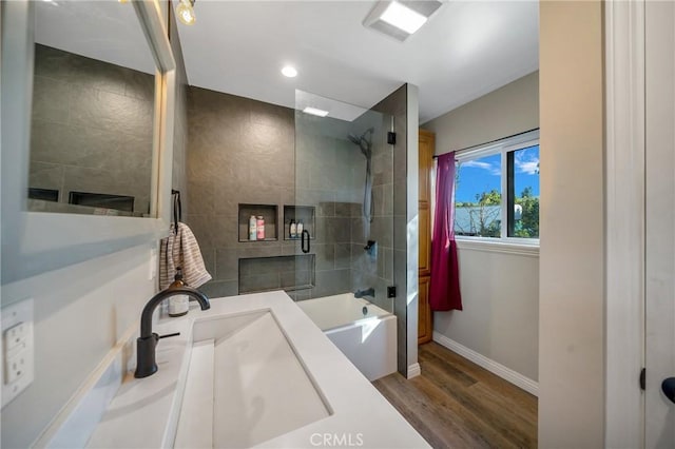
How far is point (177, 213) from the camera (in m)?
1.30
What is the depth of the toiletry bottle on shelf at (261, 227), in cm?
248.8
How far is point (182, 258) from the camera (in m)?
1.21
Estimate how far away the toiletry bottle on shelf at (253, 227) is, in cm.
243.4
